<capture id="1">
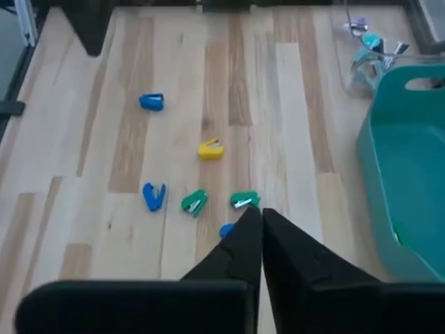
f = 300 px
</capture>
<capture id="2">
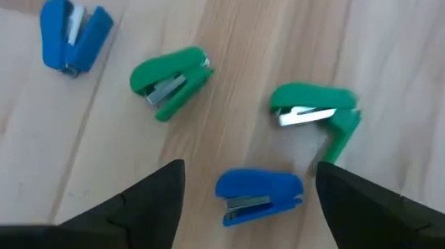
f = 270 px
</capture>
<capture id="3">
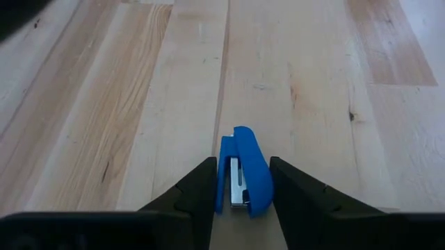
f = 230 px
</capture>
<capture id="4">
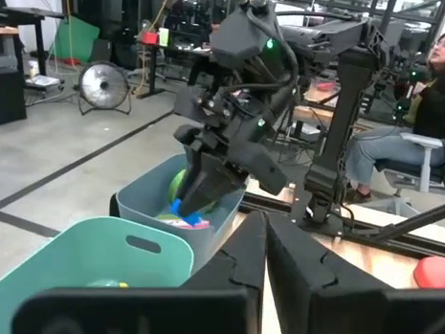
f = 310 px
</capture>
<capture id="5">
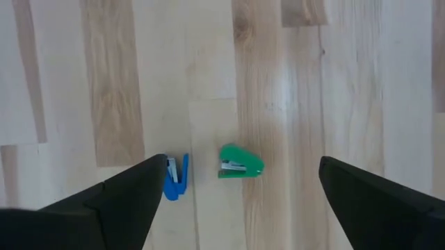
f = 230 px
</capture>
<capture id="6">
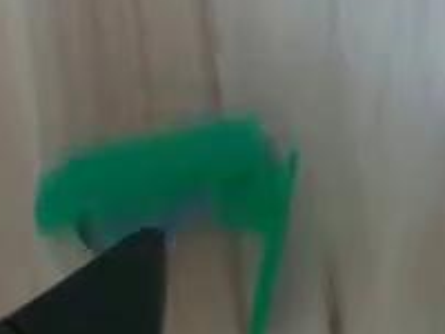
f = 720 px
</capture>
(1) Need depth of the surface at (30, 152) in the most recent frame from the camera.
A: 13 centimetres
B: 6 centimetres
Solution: A: 13 centimetres
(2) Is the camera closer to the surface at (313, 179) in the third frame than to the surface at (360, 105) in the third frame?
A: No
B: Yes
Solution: B: Yes
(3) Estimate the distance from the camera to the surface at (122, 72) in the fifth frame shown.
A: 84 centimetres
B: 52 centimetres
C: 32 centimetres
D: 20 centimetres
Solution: D: 20 centimetres
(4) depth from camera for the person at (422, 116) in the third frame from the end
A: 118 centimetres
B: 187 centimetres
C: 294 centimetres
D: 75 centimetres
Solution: B: 187 centimetres
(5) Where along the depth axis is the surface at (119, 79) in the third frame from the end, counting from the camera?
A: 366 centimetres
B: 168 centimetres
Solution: A: 366 centimetres
